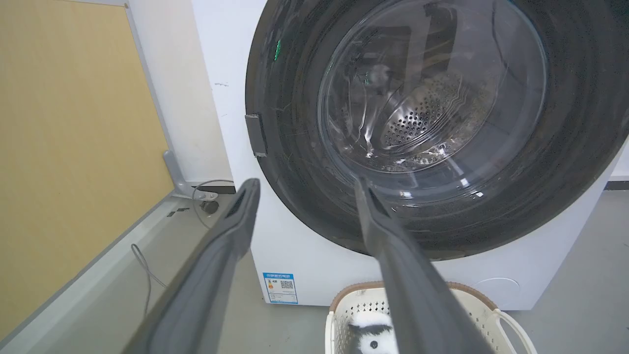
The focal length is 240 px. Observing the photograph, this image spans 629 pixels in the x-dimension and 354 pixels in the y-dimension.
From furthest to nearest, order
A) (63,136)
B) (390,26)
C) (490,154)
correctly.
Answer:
(63,136), (490,154), (390,26)

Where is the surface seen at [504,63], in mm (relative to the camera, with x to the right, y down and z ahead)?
(267, -148, 323)

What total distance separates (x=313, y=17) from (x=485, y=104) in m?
0.285

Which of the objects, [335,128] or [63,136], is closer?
[335,128]

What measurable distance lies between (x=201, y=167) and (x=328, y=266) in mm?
807

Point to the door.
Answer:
(432,98)

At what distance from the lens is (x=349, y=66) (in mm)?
342

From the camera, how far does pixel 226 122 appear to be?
0.369 meters

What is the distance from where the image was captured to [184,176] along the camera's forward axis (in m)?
1.095

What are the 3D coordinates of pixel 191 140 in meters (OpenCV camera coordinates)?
(-0.507, -0.126, 1.011)

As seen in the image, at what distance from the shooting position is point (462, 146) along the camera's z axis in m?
0.395

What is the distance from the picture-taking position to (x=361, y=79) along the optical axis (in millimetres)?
357

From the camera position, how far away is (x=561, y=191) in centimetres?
33.0

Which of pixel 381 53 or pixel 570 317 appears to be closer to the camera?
pixel 381 53

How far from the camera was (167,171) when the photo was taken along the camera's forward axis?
3.307ft

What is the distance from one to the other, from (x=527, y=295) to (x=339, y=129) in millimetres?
535

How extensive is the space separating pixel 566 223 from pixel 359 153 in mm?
378

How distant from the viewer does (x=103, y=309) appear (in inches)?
25.41

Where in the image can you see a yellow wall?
[73, 147]
